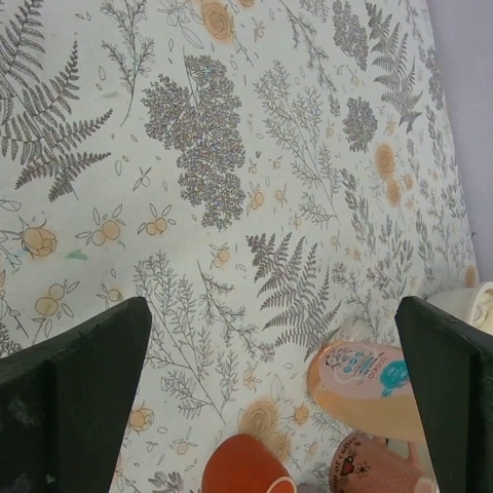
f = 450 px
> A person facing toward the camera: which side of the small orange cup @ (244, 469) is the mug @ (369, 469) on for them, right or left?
left
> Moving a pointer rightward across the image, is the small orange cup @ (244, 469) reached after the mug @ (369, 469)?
no
